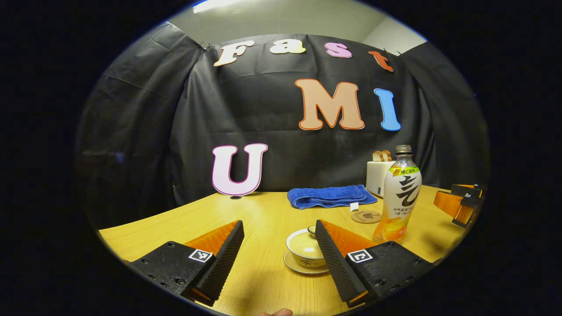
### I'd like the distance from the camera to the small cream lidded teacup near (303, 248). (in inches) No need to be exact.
5 in

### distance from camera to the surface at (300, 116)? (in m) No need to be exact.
0.66 m

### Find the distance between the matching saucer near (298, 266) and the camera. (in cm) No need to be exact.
14 cm

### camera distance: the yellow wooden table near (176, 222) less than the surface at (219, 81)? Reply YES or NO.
YES

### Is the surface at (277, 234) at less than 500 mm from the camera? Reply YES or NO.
YES

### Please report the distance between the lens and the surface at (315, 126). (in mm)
646 mm

